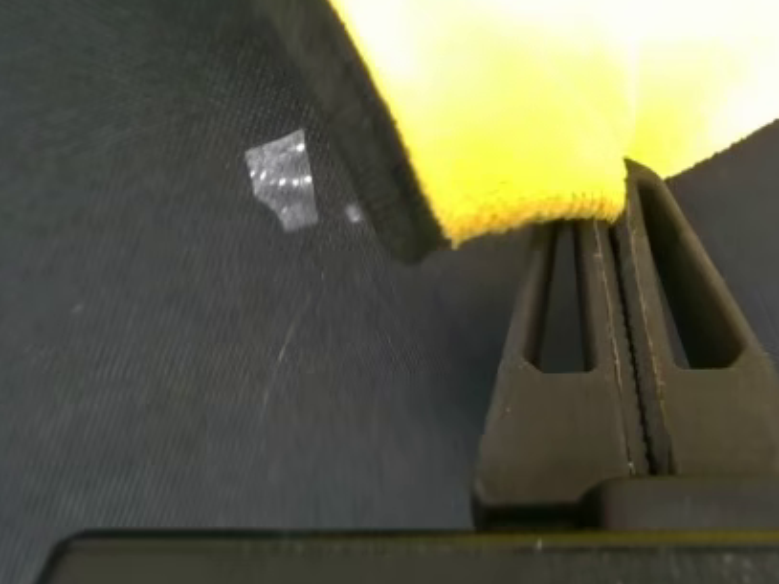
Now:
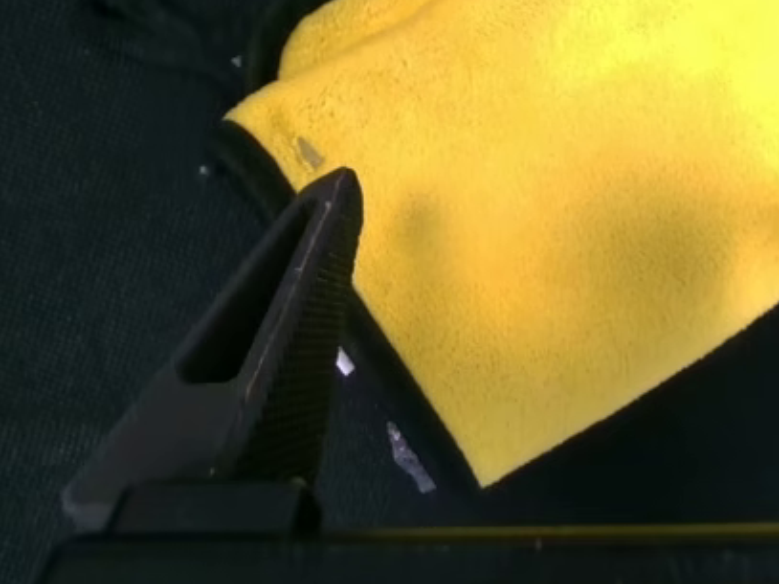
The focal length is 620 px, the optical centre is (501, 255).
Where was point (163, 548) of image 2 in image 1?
on the gripper
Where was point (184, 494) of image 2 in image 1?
on the gripper
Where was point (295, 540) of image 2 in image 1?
on the gripper
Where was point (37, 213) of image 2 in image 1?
out of view
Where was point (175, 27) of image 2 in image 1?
out of view
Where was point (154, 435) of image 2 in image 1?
on the gripper
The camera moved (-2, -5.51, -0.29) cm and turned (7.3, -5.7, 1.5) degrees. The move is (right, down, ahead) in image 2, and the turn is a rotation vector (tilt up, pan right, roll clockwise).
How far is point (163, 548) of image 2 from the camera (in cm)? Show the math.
Match in image 1: it moves with the camera, so can't triangulate
Depth: about 5.6 cm
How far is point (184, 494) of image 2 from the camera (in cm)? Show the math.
Match in image 1: it moves with the camera, so can't triangulate
Depth: about 6.4 cm
